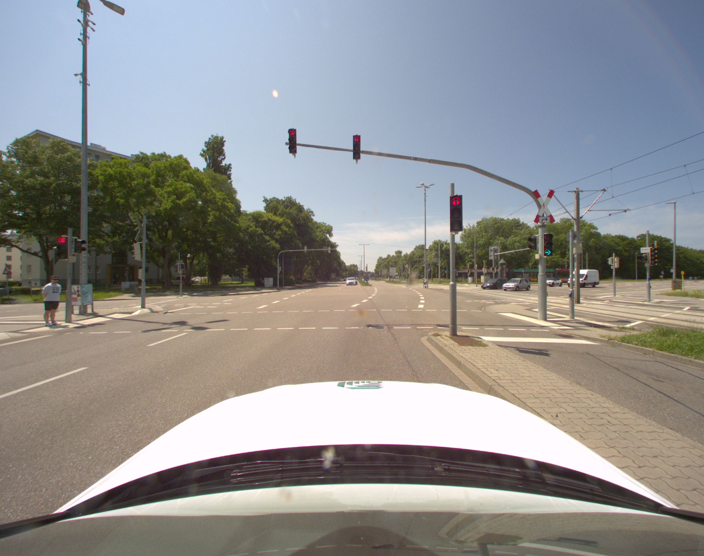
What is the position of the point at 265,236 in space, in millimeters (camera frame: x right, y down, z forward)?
(-12237, -5770, 38972)

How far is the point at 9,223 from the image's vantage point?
97.6 ft

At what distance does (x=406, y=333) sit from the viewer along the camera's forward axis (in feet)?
24.0

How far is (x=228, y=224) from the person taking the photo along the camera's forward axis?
3574 cm

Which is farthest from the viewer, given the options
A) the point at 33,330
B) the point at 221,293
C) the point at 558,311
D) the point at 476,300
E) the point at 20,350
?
the point at 221,293

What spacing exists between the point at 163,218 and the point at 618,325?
36.3 meters

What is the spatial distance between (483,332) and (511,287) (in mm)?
29622

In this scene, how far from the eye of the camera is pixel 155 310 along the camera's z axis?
1371cm

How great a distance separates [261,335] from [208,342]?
1.24 m

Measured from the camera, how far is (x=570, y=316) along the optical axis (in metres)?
10.8

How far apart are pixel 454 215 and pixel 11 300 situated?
1279 inches

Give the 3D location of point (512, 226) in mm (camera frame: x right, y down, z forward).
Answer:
(45361, -14512, 77548)

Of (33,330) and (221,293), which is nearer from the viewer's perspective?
(33,330)

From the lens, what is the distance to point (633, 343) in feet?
20.2

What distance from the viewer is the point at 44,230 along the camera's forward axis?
28789 millimetres

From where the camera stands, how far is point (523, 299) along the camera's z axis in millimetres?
19819

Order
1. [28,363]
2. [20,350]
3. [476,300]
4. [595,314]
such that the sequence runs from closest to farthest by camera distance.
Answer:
[28,363], [20,350], [595,314], [476,300]

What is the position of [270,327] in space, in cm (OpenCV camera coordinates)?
(-253, 150, 865)

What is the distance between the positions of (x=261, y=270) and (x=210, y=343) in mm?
38670

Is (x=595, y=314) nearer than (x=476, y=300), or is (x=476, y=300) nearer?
(x=595, y=314)

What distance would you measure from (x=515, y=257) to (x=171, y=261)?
3156 inches

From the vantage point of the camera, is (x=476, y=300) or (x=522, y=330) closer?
(x=522, y=330)

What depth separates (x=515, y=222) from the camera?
258 ft
